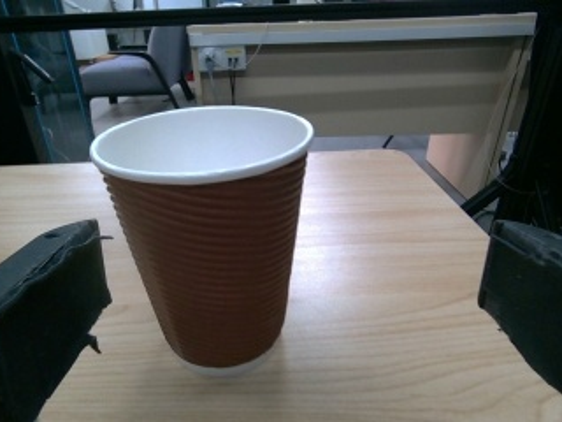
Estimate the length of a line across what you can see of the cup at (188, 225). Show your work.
Physical size: about 11.8 cm
Edges: (170, 344), (207, 106)
Size in the image = sqrt((207 - 170)^2 + (344 - 106)^2) = 241 px
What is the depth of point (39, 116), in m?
1.47
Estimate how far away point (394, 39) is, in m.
1.36
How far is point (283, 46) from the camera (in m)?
1.37
